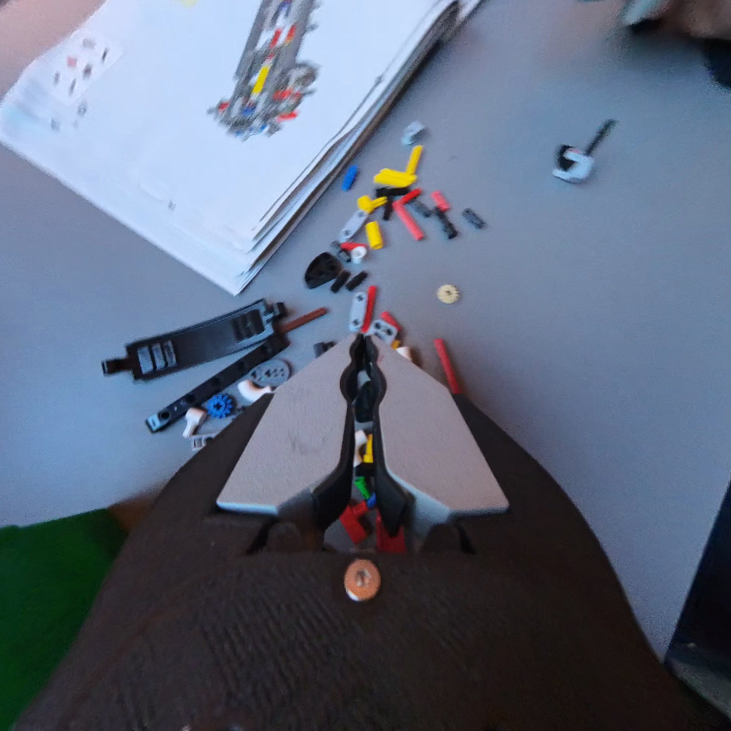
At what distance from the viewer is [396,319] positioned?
0.647 feet

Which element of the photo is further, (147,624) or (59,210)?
(59,210)

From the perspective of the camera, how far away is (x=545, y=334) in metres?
0.204

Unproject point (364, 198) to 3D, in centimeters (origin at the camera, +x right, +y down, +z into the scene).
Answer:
(-0.1, -11.0, 20.2)

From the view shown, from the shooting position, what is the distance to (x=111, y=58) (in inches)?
8.02

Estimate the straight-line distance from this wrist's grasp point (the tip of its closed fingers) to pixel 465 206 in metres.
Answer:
0.135

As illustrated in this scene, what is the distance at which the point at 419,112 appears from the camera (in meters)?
0.225

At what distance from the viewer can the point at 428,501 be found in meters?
0.065

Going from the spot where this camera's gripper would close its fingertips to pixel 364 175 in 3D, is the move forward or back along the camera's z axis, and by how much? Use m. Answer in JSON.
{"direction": "forward", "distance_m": 0.061}

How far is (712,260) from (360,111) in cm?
27.3

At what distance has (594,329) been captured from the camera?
20.7cm

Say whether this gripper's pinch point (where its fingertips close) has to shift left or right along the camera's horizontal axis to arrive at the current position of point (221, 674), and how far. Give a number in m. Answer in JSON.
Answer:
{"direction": "left", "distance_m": 0.019}

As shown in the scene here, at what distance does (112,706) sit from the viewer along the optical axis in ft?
0.125

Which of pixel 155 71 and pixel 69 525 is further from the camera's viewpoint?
pixel 155 71

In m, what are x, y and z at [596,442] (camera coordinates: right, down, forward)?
(0.146, 0.048, 0.193)

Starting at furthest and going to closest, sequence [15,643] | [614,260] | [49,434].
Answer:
[614,260] → [49,434] → [15,643]

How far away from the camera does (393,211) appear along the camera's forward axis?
0.210 m

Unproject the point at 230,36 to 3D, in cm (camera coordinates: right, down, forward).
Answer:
(-9.2, -22.3, 20.8)

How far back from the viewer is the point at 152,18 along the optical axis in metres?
0.208

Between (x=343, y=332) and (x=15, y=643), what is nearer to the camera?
(x=15, y=643)

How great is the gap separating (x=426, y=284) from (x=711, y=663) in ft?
1.972

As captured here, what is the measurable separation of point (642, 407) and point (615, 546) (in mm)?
88

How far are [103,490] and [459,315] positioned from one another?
9.08 inches

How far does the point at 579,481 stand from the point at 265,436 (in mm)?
198

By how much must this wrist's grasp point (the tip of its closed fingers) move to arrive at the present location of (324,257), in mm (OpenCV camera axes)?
(-26, -54, 42)

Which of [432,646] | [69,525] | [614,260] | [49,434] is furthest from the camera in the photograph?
[614,260]

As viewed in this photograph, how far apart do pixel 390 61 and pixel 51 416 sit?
301mm
